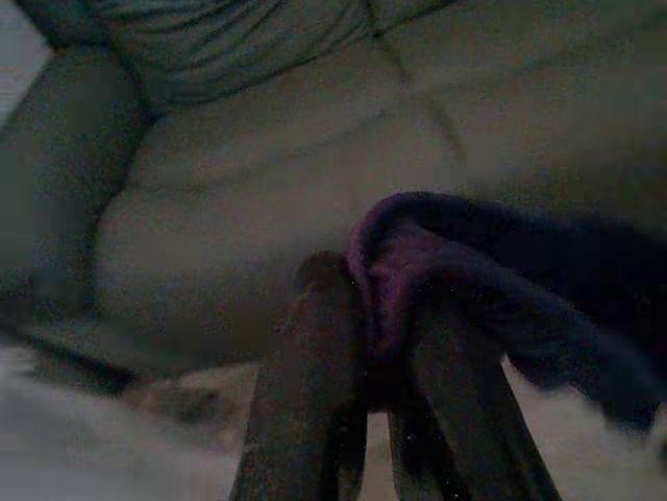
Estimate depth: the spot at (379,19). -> From the viewpoint of this photo, the spot at (379,19) is 79.5 cm away.
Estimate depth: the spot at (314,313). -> From the viewpoint of this photo, the spot at (314,313) is 6.6 cm away.
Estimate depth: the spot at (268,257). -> From the viewpoint of this photo, the spot at (268,257) is 53.3 cm away.
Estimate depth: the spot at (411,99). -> From the viewpoint of this photo, the spot at (411,99) is 59.3 cm away.
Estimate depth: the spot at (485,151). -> From the viewpoint of this photo, the spot at (485,151) is 48.9 cm away.
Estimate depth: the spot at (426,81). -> From the viewpoint of this photo, the spot at (426,81) is 61.5 cm away.
